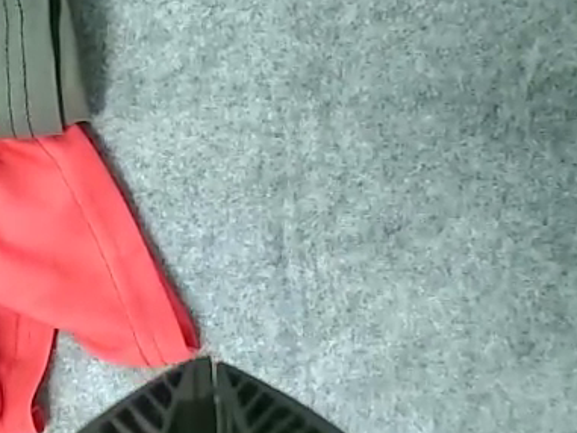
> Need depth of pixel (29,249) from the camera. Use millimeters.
259 millimeters
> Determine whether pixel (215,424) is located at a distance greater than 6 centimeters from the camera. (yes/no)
yes
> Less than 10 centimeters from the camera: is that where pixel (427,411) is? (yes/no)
no
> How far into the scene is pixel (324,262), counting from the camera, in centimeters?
26.3 centimeters
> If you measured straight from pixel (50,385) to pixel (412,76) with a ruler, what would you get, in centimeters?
19.1 centimeters
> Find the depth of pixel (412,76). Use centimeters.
25.8 centimeters
